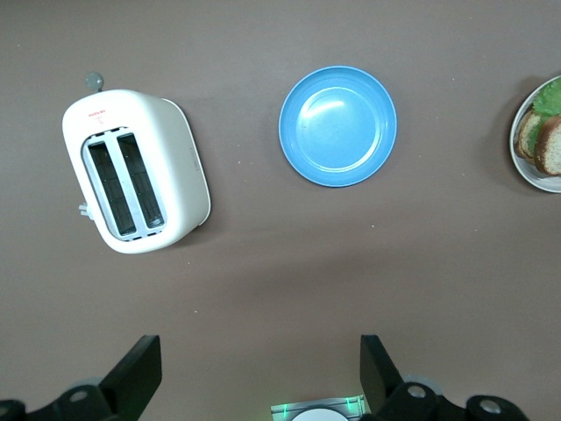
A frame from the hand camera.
Is the white toaster too big across to fit between gripper fingers set to 40 cm? Return a boolean.
false
Which horizontal direction does the blue plate @ 337,122 take toward the white toaster in this image, right or left?
left
in this photo, which way does the blue plate @ 337,122 have to slide to end up at the bread slice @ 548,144: right or left?
right
width of the blue plate @ 337,122 less than 30 cm? Return a boolean.
true
